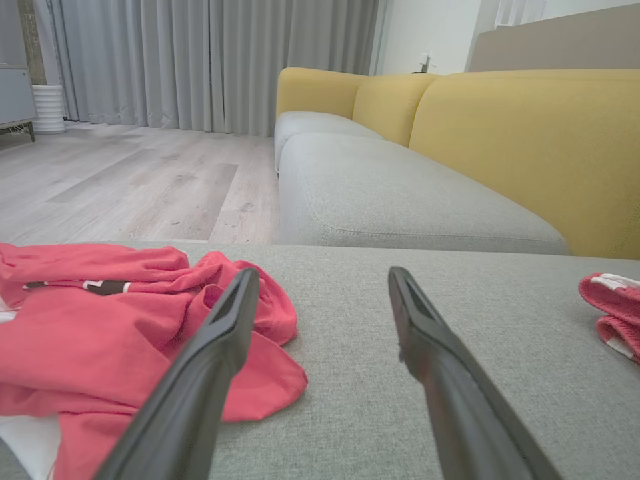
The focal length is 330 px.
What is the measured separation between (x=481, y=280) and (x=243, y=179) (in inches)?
69.84

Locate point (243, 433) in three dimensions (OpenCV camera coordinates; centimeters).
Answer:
(-4.1, 10.3, 16.8)

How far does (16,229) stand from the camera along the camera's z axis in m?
1.113

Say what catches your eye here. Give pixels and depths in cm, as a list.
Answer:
- yellow backrest [563,147]: 74.7 cm

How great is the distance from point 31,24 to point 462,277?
3376 mm

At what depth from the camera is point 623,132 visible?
61.5 centimetres

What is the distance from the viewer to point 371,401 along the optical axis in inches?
7.61

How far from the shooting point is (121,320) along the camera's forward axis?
0.560ft

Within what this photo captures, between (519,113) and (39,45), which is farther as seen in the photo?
(39,45)

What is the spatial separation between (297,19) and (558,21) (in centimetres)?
259.5

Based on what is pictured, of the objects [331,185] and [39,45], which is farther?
[39,45]

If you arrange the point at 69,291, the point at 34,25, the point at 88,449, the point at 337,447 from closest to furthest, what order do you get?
the point at 88,449
the point at 337,447
the point at 69,291
the point at 34,25

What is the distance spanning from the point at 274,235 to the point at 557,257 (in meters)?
0.991

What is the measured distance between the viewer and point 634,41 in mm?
874

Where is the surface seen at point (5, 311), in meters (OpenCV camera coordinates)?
(-0.217, 0.049, 0.216)

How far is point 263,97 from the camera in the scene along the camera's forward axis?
3.358 metres

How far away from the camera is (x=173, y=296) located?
0.683 ft

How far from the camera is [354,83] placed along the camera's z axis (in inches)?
101.09
